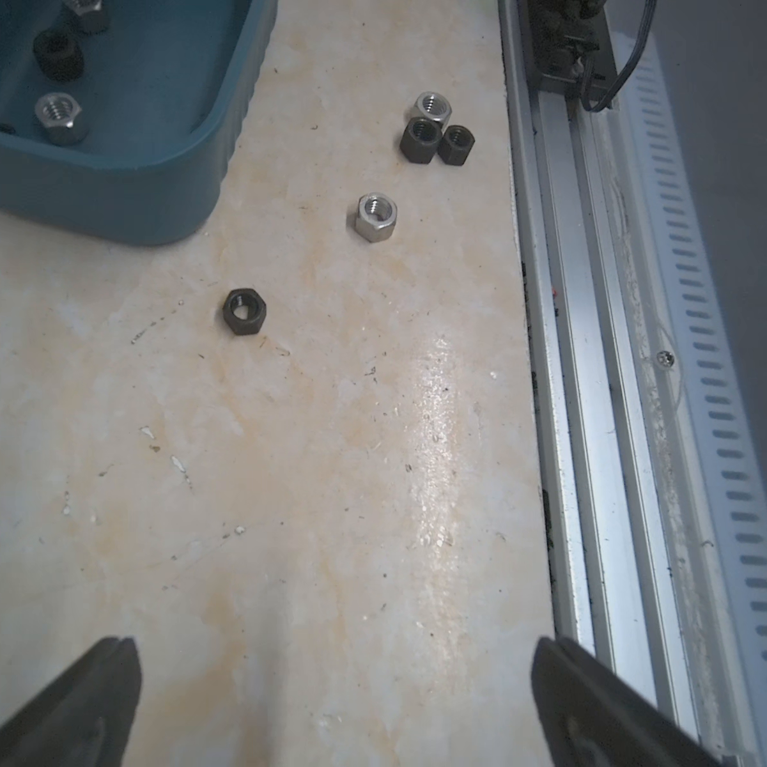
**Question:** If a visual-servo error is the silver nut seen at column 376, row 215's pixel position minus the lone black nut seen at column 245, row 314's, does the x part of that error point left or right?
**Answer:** Right.

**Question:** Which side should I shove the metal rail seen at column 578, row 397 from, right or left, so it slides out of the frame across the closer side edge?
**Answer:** Left.

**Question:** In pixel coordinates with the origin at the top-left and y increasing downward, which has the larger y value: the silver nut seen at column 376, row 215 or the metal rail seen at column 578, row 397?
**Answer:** The metal rail.

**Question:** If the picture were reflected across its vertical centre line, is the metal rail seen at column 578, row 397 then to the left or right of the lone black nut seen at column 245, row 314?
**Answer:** Left.

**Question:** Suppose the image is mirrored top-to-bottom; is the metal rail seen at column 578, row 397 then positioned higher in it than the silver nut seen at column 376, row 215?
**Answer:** Yes.

